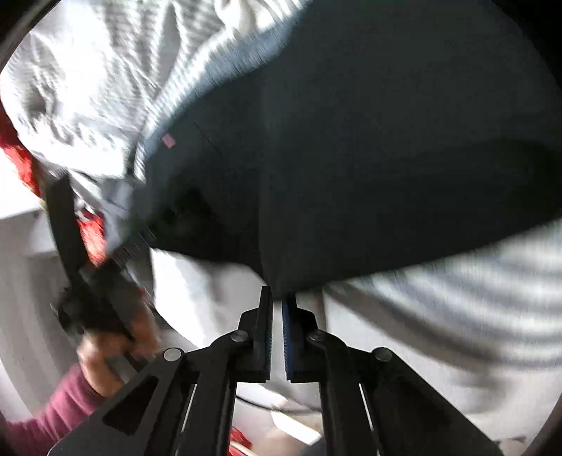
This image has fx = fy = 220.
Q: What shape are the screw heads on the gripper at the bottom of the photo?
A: The screw heads are round.
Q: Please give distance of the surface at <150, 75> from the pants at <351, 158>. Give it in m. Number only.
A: 0.360
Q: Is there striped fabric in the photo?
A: Yes, there is.
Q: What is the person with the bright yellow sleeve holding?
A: The sleeve is pinkish-red, not yellow, and the hand is holding a black device.
